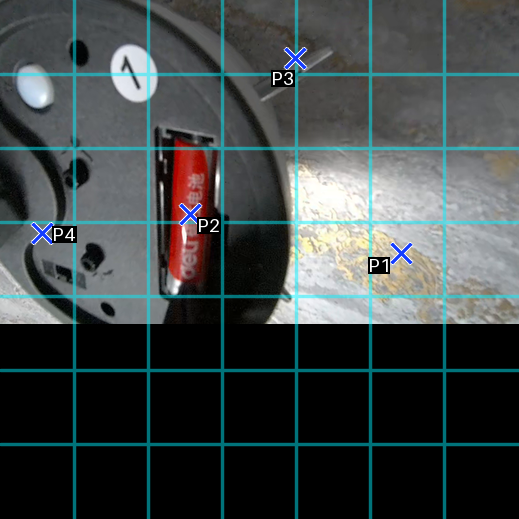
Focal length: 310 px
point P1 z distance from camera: 0.138 meters
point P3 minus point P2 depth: 0.028 meters
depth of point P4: 0.099 meters
